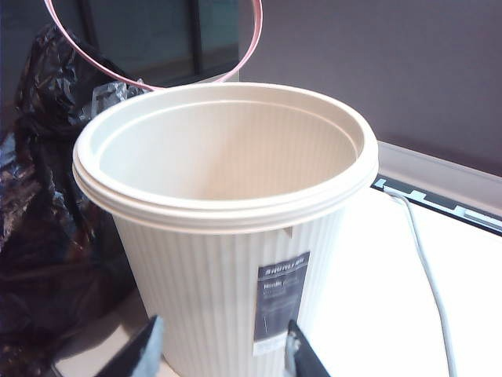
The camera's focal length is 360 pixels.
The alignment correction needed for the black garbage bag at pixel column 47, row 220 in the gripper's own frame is 199 millimetres to the left and 129 millimetres down.
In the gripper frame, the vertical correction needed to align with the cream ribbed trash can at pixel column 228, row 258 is 84 millimetres down.
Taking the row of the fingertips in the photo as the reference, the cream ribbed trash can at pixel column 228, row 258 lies above it.
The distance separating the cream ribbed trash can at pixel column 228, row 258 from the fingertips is 144 millimetres.
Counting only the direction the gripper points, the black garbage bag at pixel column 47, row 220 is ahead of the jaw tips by 215 millimetres.
